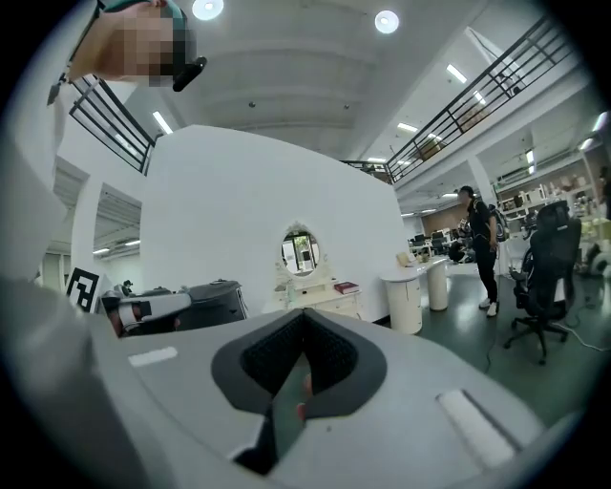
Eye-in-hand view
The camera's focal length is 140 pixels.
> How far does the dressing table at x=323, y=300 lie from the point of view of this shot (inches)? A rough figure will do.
Estimated at 52 inches.
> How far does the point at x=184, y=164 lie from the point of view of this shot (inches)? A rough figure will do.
Estimated at 62 inches.
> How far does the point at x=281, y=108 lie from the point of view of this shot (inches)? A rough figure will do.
Estimated at 152 inches.
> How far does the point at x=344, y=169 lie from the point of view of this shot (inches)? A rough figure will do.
Estimated at 84 inches.
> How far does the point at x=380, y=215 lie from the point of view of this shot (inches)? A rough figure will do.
Estimated at 83 inches.
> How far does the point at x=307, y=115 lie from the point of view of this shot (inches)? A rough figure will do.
Estimated at 170 inches.
